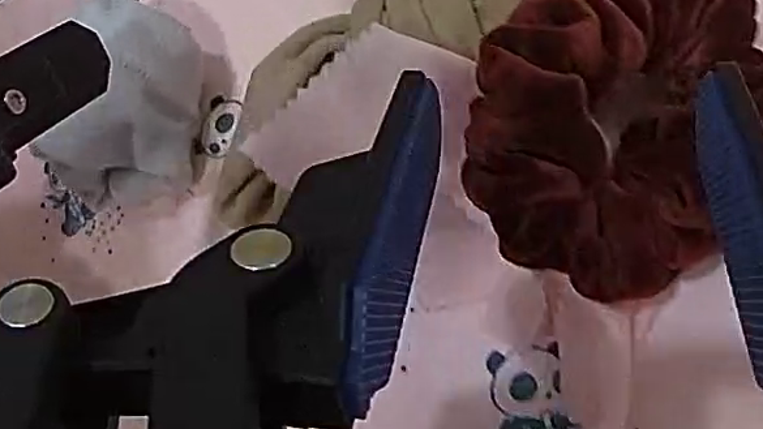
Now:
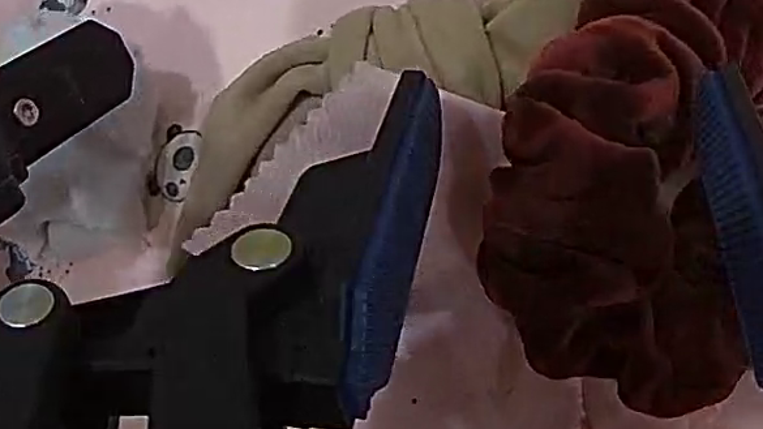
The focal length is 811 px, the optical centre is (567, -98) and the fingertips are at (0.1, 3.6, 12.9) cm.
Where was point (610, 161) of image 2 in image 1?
[547, 86]
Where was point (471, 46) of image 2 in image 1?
[461, 18]
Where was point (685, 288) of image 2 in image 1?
[619, 191]
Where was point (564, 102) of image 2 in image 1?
[512, 44]
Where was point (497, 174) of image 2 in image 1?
[473, 104]
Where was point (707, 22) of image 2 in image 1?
out of view
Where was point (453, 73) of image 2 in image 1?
[446, 37]
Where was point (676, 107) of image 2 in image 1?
[599, 46]
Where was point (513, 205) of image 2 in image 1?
[481, 123]
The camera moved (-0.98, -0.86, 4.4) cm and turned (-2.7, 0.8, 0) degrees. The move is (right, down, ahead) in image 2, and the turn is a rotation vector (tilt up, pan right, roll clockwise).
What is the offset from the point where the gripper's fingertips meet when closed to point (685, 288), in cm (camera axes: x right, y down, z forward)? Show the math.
Same point in image 1: (619, 191)
Lens distortion: too large to triangulate
Estimated depth ≈ 11.2 cm
Right of the camera ≈ 1.8 cm
Down from the camera ≈ 5.8 cm
Offset = (right, down, depth) - fingertips = (1.8, 5.8, 11.2) - (0.1, 3.6, 12.9) = (1.7, 2.2, -1.7) cm
Is that point where the fingertips would close? maybe
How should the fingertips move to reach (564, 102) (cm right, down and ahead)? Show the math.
Same point in image 1: (512, 44)
Lens distortion: small
Corrected for the turn = (512, 44) rotated by (2.7, -0.8, 0) degrees = (501, 5)
Shift in y = 5 - 102 = -97 px
Pixels from centre = 5 - (-98) = 103 px
Depth = (focal length * move down - pixels from centre * move ahead) / shift = (811 * (-0.86) - 103 * 4.4) / (-97) = (-697.46 - 453.2) / (-97) = -1150.66 / (-97) = 11.9 cm
Right of the camera = (x - centre x) * depth / focal length = (564 - 567) * 11.9 / 811 = 0.0 cm
Down from the camera = (y - centre y) * depth / focal length = (102 - (-98)) * 11.9 / 811 = 2.9 cm
Offset = (right, down, depth) - fingertips = (0.0, 2.9, 11.9) - (0.1, 3.6, 12.9) = (-0.1, -0.7, -1.0) cm
Is that point where the fingertips would close? yes
